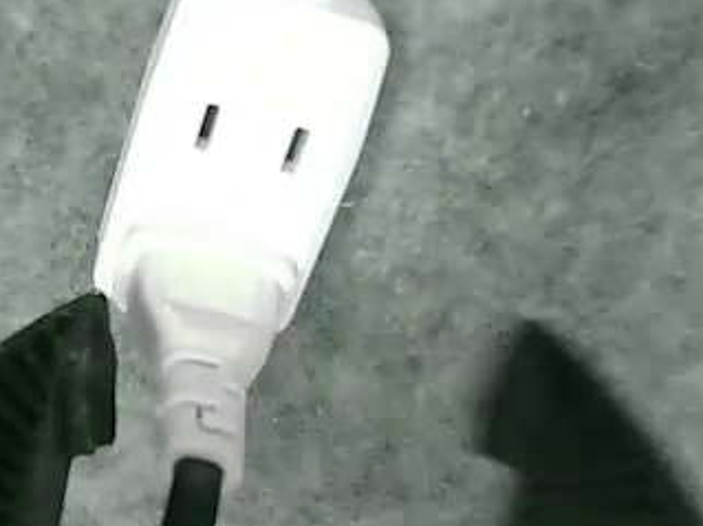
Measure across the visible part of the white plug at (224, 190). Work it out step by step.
Actual size ~ 2.9 cm
Edges: (122, 156), (329, 225)
Size in the image = sqrt((329 - 122)**2 + (225 - 156)**2) = 218 px
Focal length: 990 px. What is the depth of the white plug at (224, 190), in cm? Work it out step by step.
Distance = focal length * actual size / size in the image = 990 * 2.9 / 218 = 13.2 cm
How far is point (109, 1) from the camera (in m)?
0.142
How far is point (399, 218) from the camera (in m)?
0.157
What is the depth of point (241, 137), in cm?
12.8
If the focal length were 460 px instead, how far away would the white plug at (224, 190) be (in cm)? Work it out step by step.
Distance = focal length * actual size / size in the image = 460 * 2.9 / 218 = 6.1 cm
